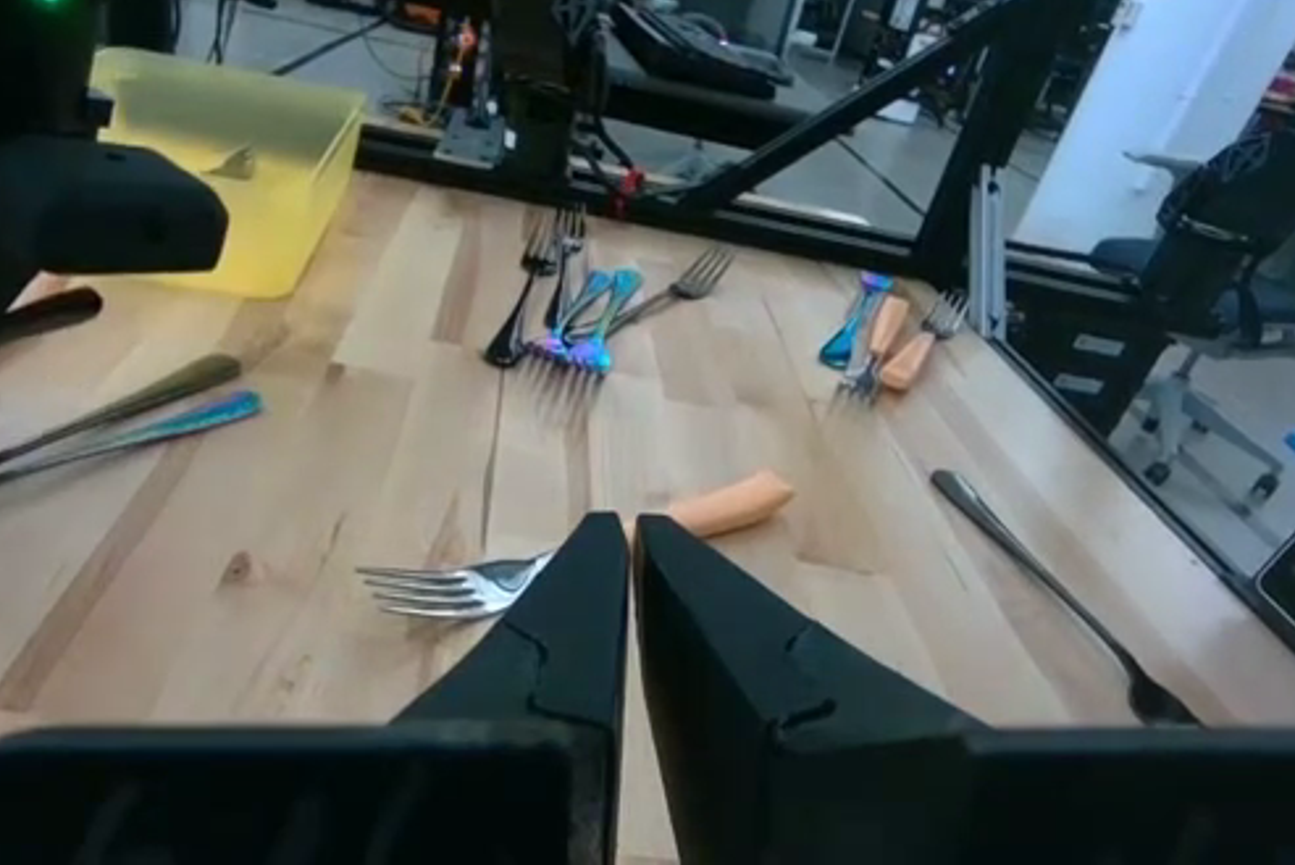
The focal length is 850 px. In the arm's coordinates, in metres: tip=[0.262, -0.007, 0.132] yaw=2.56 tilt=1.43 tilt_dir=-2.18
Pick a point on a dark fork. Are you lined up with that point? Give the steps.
Dark fork: at (1157, 705)
Spot straight below the gripper: below the image
Gap right in the image ≈ 0.256 m
Gap up in the image ≈ 0.144 m
Image right, in the arm's axes = (cos(yaw), sin(yaw)) = (cos(2.56), sin(2.56)) = (-0.836, 0.549)
Image up, in the arm's axes = (-sin(yaw), cos(yaw)) = (-0.549, -0.836)
Move = gap right × image right + gap up × image up = 0.256 × (-0.836, 0.549) + 0.144 × (-0.549, -0.836) = (-0.293, 0.020) m
New position = tip + move = (0.262, -0.007) + (-0.293, 0.020) = (-0.031, 0.013) m
Length of the move = √((-0.293)² + 0.020²) = 0.294 m
Lined up (within 0.02 m)? 0.294 ≥ 0.02, so no
